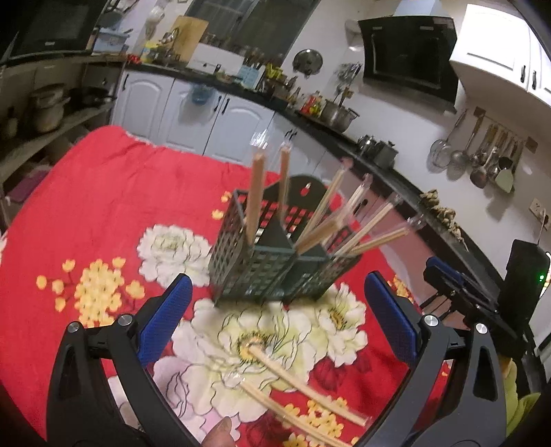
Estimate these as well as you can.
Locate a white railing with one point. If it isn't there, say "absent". absent
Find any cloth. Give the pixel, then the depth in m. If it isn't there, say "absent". <326, 375>, 0.21 m
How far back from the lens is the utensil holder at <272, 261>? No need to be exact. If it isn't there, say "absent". 0.22 m
